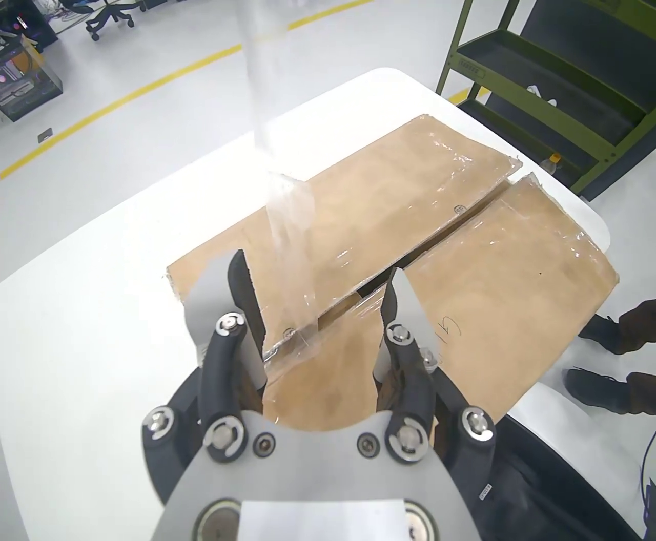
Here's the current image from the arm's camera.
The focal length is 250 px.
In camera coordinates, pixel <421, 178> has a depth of 22.1 cm.
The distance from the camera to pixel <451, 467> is 6.3 cm.
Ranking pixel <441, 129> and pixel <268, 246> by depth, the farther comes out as pixel <441, 129>.
